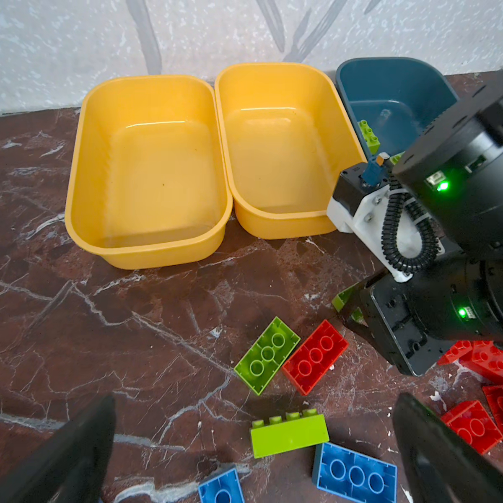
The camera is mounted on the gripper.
teleop check: sideways distance from claw to the yellow tub located at x=150, y=200? Reply in plain English.
Answer: I need to move sideways to line up with the yellow tub located at x=150, y=200, and the move is 12.8 centimeters left.
wrist camera vertical offset from the gripper axis to the blue brick located at x=354, y=475
Reply in plain English.
Answer: In the tool frame, the up-or-down offset from the tool line to the blue brick located at x=354, y=475 is 18.0 centimeters down.
Does the end effector need a leftward or rightward shift to align with the blue brick located at x=354, y=475? Reply in plain English.
Answer: In the photo, the blue brick located at x=354, y=475 is found to the right of the gripper.
How far forward until the jaws are level with the yellow tub located at x=150, y=200? Reply in plain English.
Answer: Depth-wise, along the approach, the yellow tub located at x=150, y=200 lies in front of the fingers by 29.0 centimeters.
